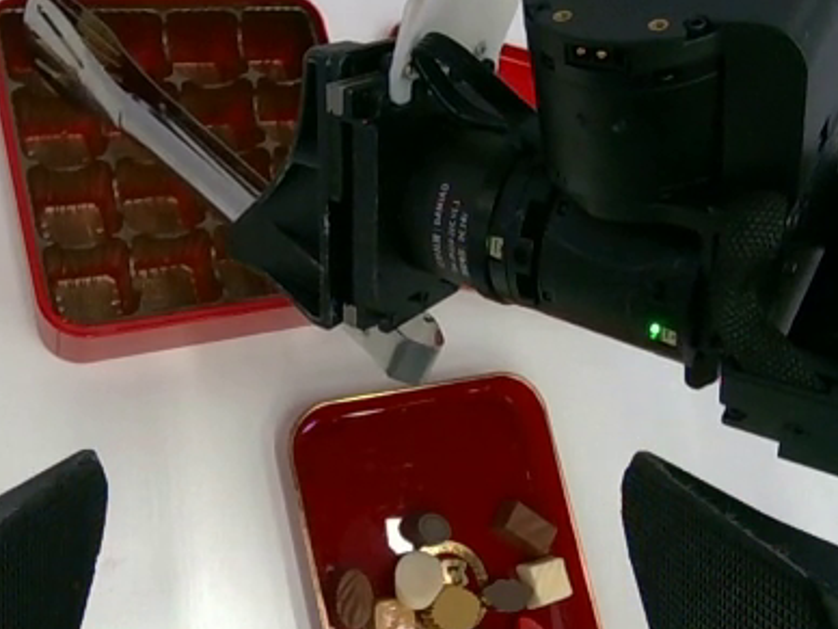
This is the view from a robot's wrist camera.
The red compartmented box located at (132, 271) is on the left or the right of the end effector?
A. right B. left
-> B
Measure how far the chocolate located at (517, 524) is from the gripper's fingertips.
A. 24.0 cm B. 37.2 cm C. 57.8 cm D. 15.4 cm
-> B
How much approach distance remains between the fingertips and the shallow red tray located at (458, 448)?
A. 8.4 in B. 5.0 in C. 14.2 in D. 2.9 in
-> A
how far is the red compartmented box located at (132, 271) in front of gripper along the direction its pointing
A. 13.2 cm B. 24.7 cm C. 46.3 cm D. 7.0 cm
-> B
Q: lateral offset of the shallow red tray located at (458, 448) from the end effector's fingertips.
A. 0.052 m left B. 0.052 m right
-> B
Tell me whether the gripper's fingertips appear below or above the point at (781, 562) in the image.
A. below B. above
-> B
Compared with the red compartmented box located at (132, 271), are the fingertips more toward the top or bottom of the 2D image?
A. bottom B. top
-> A
